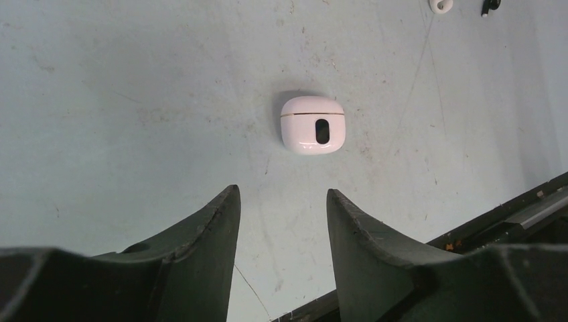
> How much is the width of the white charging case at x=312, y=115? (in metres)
0.052 m.
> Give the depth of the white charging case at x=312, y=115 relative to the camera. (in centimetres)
21.3 cm.
